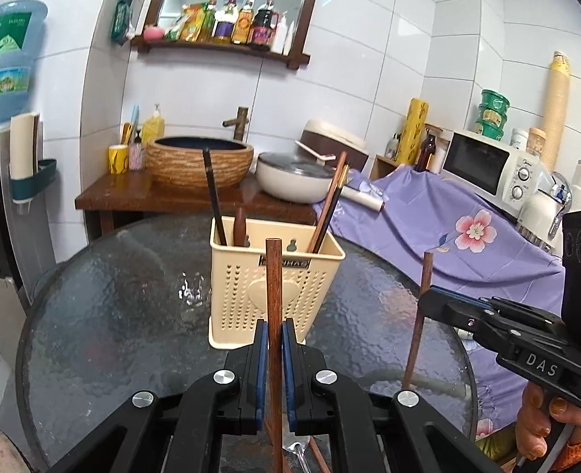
between the point at (252, 224) and the point at (343, 327) which is further from camera
a. the point at (252, 224)
b. the point at (343, 327)
-> b. the point at (343, 327)
Check whether the distance from the camera to the point at (58, 191) is below 280 mm.
a. Yes
b. No
-> b. No
How far away from the viewer does the point at (226, 107) sit?
a. 1049 mm
b. 2097 mm
c. 4192 mm
-> a. 1049 mm
depth of the point at (307, 106)
a. 1146 mm
b. 2378 mm
c. 552 mm
-> a. 1146 mm
Tell me which of the point at (384, 157) and the point at (308, 417) is more distant from the lens.
a. the point at (308, 417)
b. the point at (384, 157)
-> b. the point at (384, 157)
